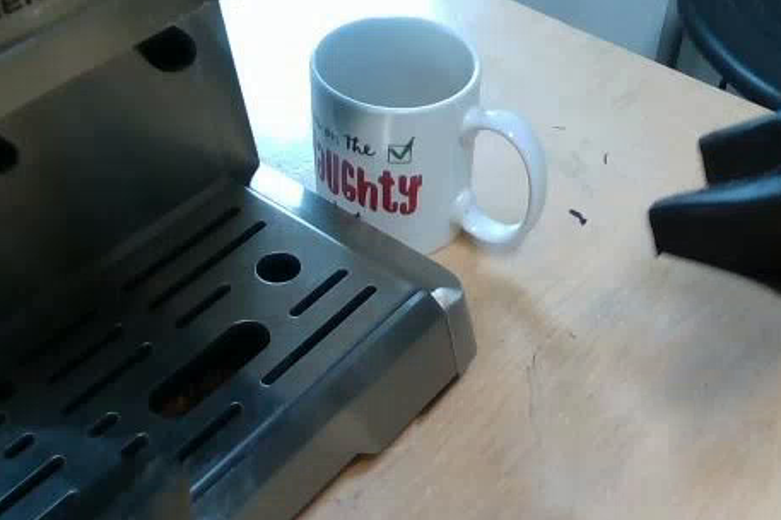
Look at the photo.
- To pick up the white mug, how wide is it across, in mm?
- 101 mm.
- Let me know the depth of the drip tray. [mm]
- 407 mm.
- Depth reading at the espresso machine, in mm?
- 398 mm.
